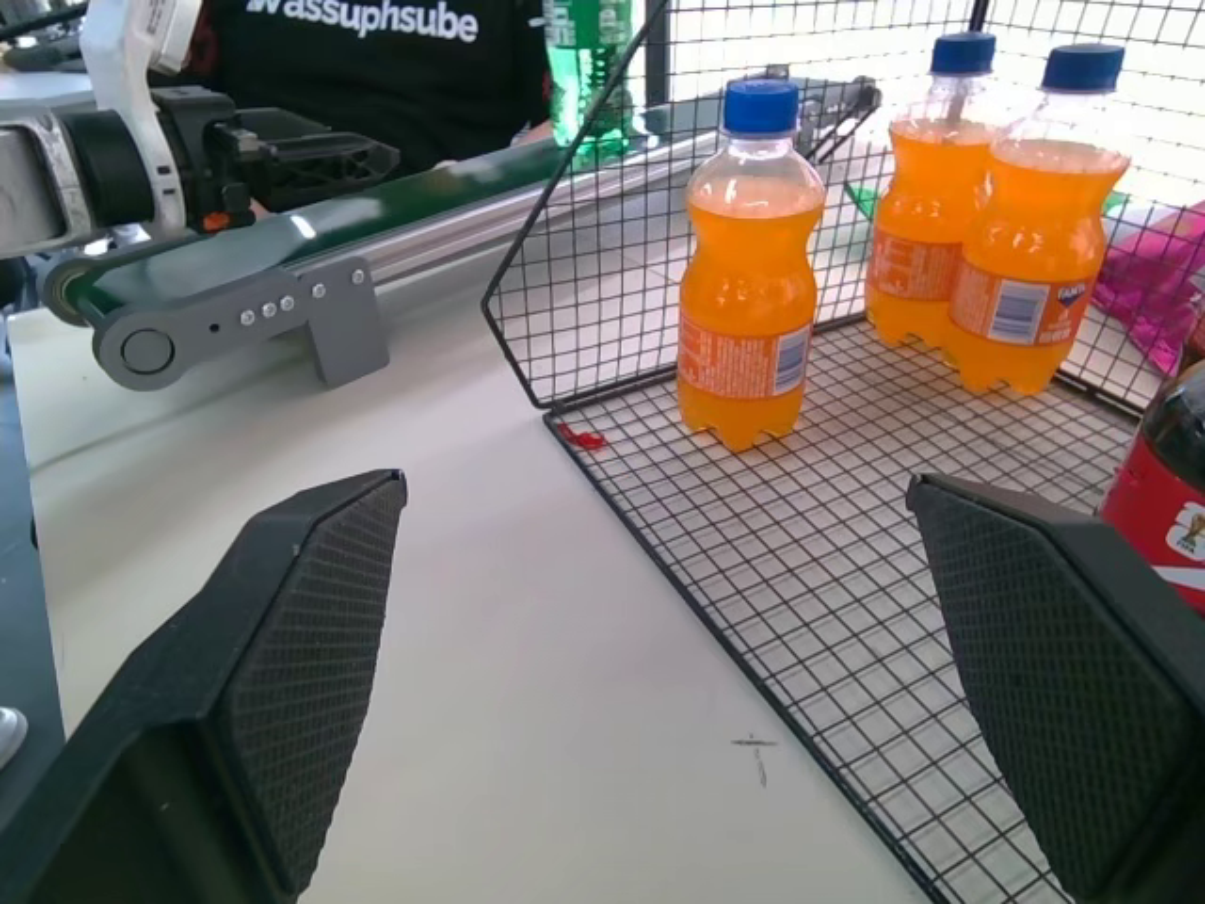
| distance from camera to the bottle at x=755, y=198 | 296 millimetres |
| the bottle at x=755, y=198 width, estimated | 50 millimetres |
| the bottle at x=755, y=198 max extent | 162 millimetres |
